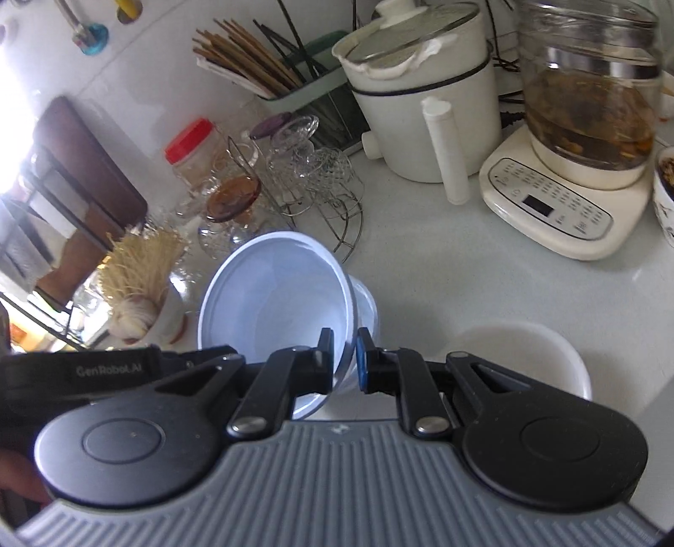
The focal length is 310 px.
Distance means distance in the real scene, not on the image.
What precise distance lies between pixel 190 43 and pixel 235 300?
0.433 metres

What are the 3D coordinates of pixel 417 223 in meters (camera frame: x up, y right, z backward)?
(0.039, 0.085, -0.340)

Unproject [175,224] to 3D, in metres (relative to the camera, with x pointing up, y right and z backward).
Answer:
(0.062, -0.304, -0.510)

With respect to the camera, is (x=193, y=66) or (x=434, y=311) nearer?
(x=434, y=311)

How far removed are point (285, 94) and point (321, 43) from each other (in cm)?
12.2

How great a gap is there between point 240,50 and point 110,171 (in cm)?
29.0

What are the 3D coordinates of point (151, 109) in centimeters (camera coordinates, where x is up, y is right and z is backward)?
(24.8, -31.7, -40.7)

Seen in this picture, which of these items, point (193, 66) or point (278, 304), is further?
point (193, 66)

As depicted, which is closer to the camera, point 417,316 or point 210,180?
point 417,316

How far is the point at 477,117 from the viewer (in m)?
0.280

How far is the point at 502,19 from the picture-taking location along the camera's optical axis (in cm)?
44.4

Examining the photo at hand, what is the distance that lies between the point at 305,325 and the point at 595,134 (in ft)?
0.942

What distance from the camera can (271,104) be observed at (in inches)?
14.88

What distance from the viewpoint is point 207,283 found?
43.4 centimetres

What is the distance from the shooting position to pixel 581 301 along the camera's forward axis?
21.1cm

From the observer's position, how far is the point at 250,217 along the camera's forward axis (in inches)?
11.13

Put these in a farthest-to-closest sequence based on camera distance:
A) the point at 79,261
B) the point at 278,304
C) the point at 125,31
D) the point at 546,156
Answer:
the point at 79,261 → the point at 125,31 → the point at 546,156 → the point at 278,304

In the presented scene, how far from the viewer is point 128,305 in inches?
12.29

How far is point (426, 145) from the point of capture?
30.9 centimetres

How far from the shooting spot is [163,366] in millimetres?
133

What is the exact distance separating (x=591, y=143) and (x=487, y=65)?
134mm

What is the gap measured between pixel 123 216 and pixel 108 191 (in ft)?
0.169

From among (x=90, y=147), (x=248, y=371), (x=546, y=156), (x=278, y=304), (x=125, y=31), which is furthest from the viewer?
(x=90, y=147)
